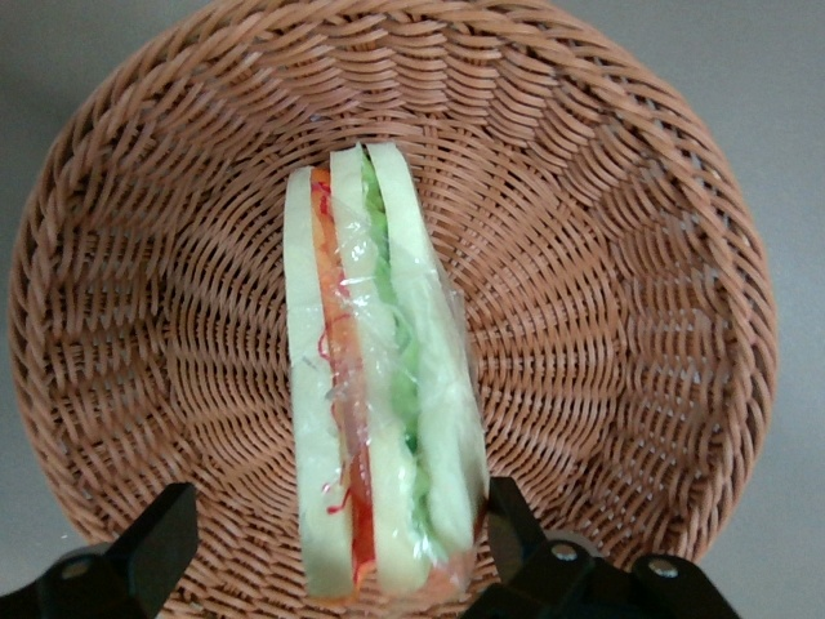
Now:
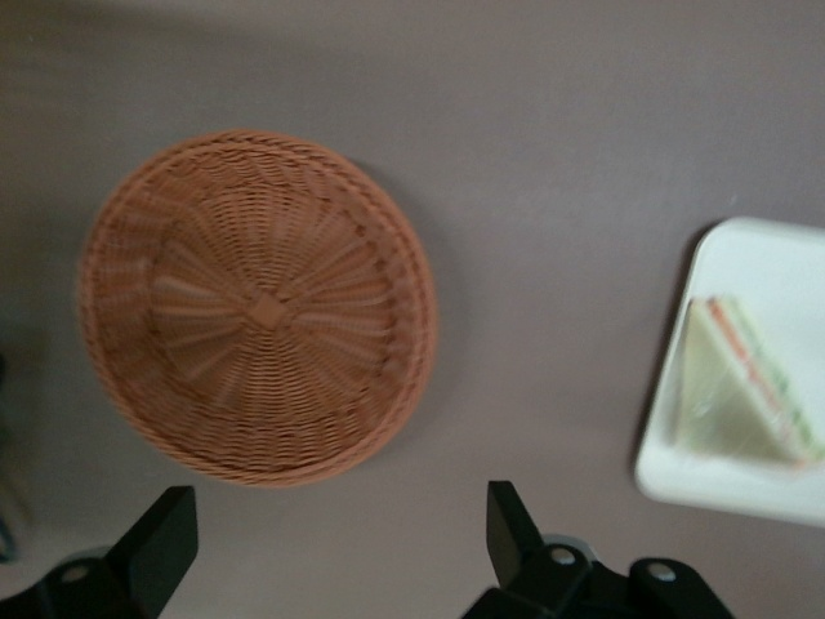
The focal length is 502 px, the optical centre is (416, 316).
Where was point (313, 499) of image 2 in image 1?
out of view
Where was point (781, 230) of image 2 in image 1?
out of view
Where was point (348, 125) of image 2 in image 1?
[674, 84]
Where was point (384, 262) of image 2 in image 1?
[639, 362]
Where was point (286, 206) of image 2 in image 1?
[505, 191]
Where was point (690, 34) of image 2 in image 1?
out of view
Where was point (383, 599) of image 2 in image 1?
out of view
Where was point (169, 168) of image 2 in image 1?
[334, 16]
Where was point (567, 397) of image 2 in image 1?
out of view
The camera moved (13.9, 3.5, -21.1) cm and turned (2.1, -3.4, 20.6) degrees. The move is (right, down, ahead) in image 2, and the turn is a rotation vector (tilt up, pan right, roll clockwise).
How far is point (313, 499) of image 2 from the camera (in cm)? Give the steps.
Same point in image 1: out of view, so can't triangulate
Estimated depth ≈ 49.4 cm
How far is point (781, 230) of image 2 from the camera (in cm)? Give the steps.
Same point in image 1: out of view, so can't triangulate
Estimated depth ≈ 43.3 cm
